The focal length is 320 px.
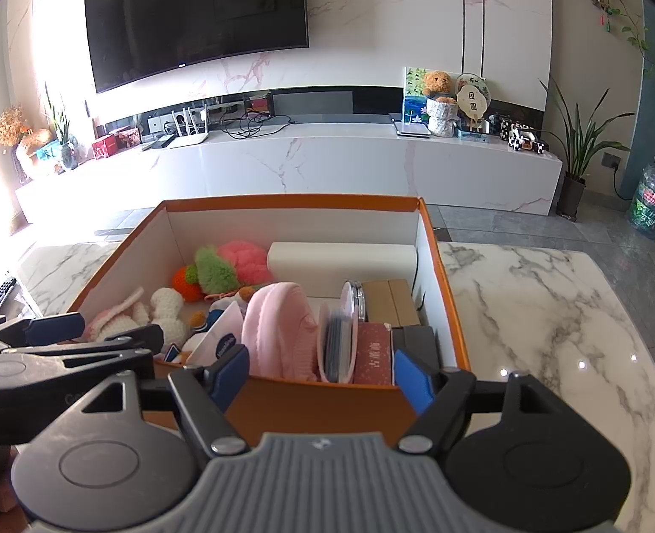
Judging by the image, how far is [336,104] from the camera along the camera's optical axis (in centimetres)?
142.6

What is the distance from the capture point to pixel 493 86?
47.69 inches

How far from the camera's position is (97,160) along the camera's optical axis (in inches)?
56.48

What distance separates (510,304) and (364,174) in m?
1.086

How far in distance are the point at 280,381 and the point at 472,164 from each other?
1.372 metres

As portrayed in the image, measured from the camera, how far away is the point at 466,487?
42mm

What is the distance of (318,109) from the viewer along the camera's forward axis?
4.727 ft

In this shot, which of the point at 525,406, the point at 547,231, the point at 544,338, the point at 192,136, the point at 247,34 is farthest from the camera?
the point at 192,136

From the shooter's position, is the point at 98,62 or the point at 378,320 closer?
the point at 378,320

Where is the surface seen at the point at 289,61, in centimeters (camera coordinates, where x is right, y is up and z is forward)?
(-17.3, 95.6, 126.0)

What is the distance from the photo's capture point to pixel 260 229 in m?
0.347

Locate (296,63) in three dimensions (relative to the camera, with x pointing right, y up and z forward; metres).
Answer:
(-0.140, 0.945, 1.263)

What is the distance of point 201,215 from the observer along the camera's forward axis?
34.2 centimetres

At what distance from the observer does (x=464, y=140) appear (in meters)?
1.238

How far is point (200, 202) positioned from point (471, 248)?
37.3 centimetres

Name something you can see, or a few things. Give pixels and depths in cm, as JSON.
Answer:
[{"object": "orange box", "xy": [320, 406], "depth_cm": 16.2}, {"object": "marble bench", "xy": [540, 314], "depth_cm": 32.9}]

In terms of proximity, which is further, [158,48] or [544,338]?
[158,48]

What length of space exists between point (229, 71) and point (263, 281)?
56.02 inches
